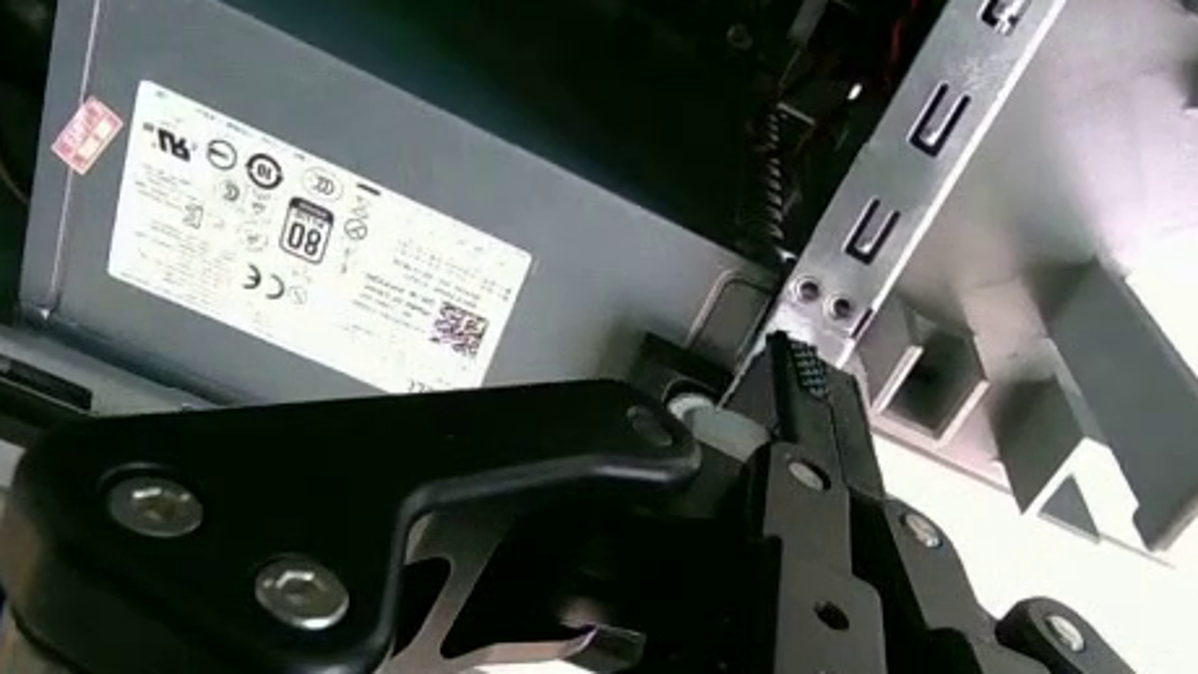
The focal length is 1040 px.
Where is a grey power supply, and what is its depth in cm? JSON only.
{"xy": [350, 162], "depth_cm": 19.4}
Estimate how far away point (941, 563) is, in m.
0.123
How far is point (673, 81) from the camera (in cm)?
29.9
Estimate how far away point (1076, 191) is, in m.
0.343
